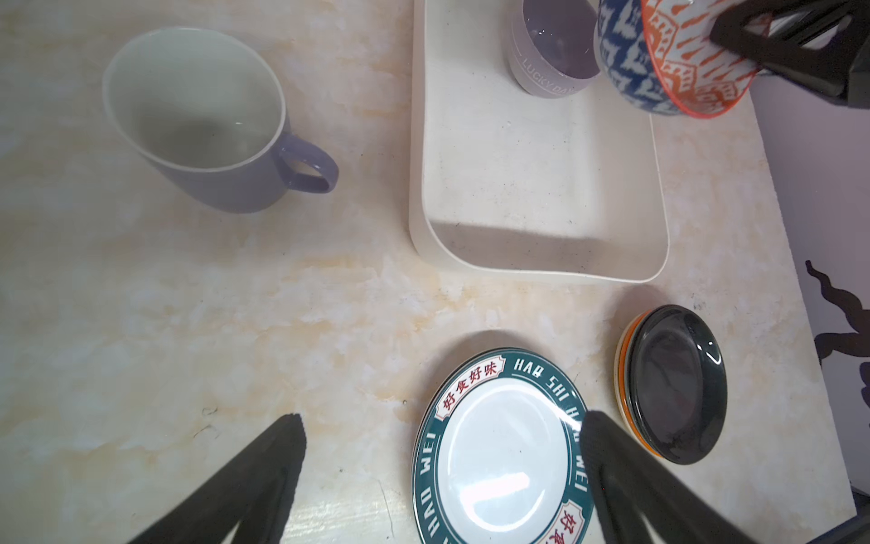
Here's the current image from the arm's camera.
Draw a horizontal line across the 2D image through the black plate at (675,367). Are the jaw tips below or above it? below
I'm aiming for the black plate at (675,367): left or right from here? right
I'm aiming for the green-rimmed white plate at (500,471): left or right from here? right
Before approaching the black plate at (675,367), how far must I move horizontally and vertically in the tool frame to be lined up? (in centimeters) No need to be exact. right 27 cm, then down 17 cm
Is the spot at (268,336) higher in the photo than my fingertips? yes
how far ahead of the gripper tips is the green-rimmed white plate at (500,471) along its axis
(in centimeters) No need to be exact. 11 cm
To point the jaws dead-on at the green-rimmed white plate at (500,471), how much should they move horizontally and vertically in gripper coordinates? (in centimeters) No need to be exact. right 6 cm, then down 20 cm
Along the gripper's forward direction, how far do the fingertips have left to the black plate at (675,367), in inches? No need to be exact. 8 in
